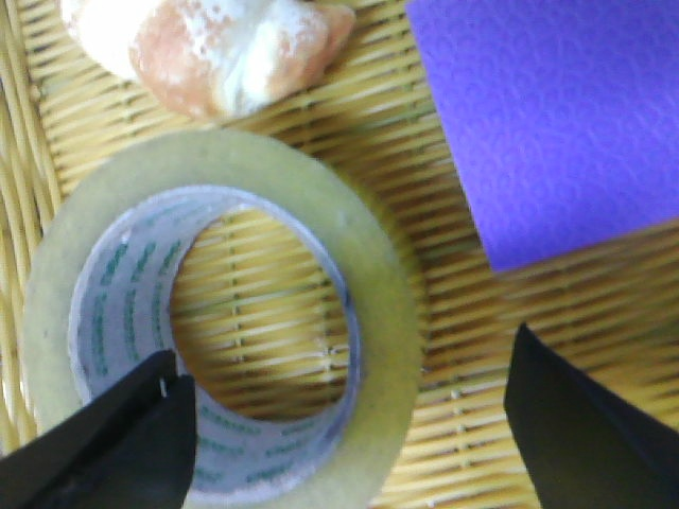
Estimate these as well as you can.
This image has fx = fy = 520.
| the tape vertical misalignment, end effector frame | 1.5 centimeters up. |
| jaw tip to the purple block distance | 7.5 centimeters. |
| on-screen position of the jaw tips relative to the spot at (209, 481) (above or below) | Above. |
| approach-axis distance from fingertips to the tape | 3.7 centimeters. |
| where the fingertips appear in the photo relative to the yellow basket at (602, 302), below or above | Below. |
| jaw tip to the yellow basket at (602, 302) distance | 9.0 centimeters. |
